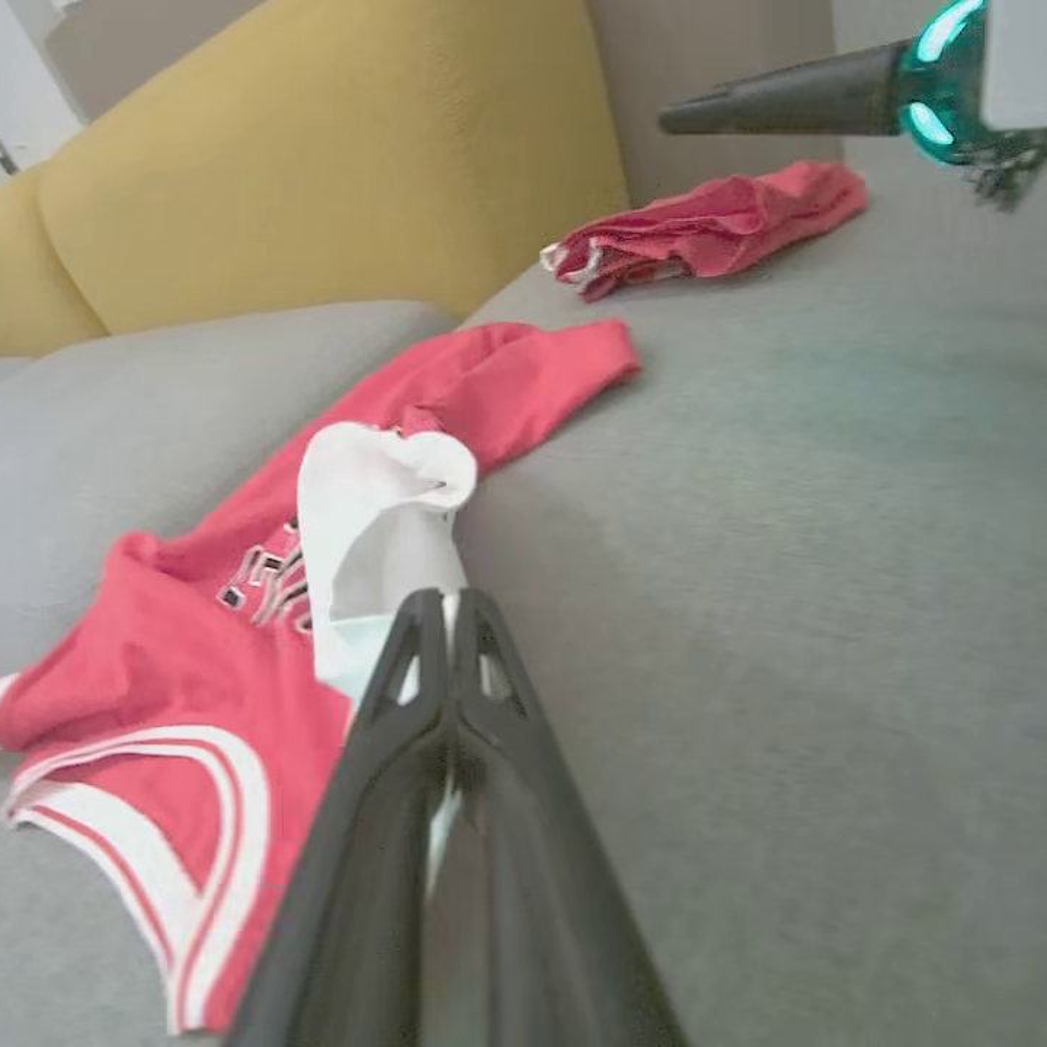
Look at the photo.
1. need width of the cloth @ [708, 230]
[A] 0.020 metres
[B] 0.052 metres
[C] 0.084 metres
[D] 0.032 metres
[B]
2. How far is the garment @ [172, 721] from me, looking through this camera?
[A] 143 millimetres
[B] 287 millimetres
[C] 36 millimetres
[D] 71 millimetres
[B]
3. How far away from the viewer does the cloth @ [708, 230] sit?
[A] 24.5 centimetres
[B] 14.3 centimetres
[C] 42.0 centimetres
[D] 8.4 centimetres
[C]
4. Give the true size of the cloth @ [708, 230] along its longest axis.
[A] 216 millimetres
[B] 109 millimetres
[A]
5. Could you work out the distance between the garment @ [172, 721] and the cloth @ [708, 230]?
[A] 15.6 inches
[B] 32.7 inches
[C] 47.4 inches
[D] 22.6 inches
[A]
